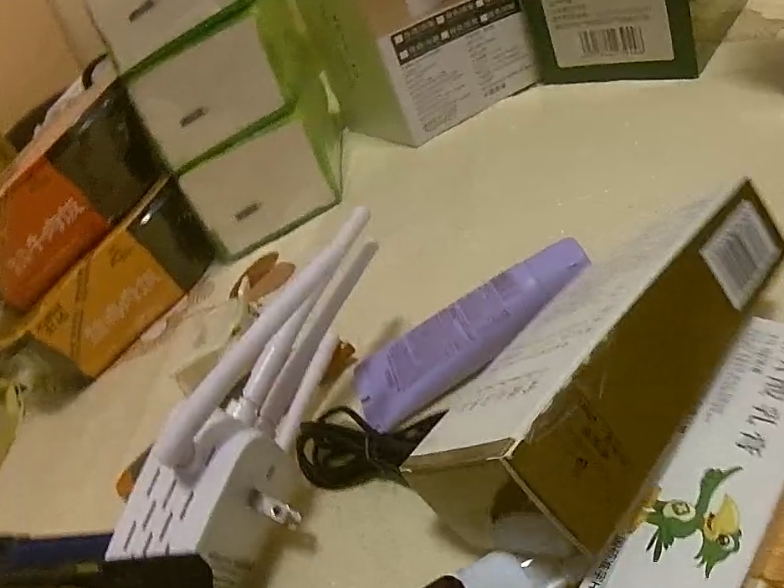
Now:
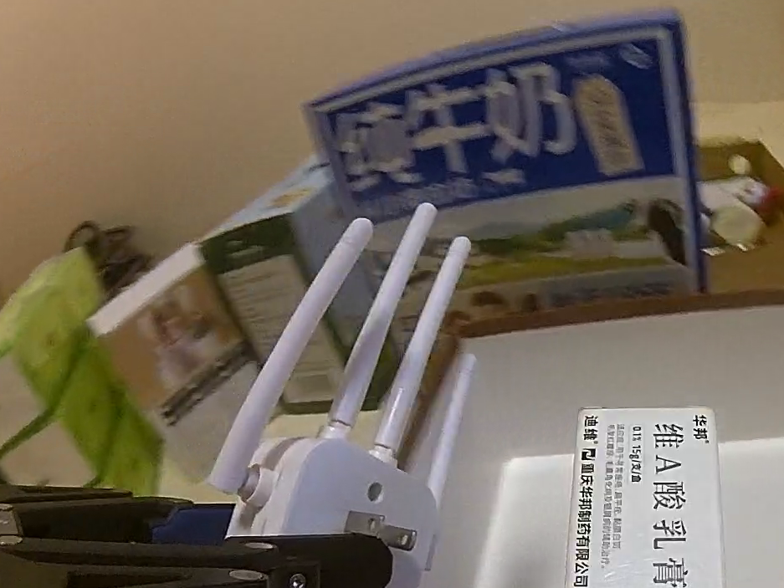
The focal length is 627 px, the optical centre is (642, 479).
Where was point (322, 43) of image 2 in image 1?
out of view
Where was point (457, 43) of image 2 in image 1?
out of view
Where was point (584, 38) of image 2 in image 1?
out of view
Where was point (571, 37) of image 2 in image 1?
out of view
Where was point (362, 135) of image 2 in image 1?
out of view
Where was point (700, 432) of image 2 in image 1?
moved
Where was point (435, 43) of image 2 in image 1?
out of view
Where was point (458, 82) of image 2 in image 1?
out of view
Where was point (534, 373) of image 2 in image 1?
out of view
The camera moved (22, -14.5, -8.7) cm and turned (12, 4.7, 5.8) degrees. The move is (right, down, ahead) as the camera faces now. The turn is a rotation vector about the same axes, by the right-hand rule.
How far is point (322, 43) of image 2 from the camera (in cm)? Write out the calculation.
Same point in image 1: out of view, so can't triangulate
Estimated depth ≈ 79.0 cm
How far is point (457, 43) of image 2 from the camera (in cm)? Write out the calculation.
Same point in image 1: out of view, so can't triangulate
Estimated depth ≈ 87.4 cm
